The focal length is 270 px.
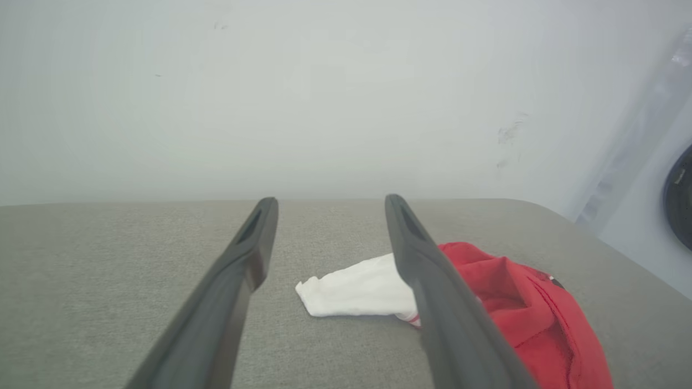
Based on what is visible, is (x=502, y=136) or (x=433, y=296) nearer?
(x=433, y=296)

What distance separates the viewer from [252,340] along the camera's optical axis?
0.231 meters

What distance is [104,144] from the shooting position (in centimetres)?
49.4

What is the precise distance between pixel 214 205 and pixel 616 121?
122.3cm

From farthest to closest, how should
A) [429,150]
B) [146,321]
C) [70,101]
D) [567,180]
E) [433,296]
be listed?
[567,180] → [429,150] → [70,101] → [146,321] → [433,296]

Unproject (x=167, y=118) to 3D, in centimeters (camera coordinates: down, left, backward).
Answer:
(-14.5, 34.2, -50.3)

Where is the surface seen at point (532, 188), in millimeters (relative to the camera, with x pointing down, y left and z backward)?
(-21, -621, -891)

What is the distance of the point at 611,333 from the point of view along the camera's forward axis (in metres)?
0.300

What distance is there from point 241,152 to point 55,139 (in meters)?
0.332

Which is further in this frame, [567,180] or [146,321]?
[567,180]

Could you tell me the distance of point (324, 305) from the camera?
0.263 m

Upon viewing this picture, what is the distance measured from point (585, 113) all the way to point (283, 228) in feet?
3.171

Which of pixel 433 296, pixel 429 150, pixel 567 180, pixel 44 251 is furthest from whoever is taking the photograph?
pixel 567 180

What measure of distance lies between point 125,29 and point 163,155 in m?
0.225

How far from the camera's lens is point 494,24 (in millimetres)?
592

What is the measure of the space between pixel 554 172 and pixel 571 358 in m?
0.908

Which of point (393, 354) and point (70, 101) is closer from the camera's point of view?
point (393, 354)

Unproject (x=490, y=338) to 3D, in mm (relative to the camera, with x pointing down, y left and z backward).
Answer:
(30, -30, -57)

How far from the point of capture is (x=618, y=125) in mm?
874

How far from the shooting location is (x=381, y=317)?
271 millimetres

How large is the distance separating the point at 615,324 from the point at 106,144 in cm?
84.1

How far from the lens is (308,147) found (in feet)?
1.991

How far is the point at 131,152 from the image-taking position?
513 millimetres
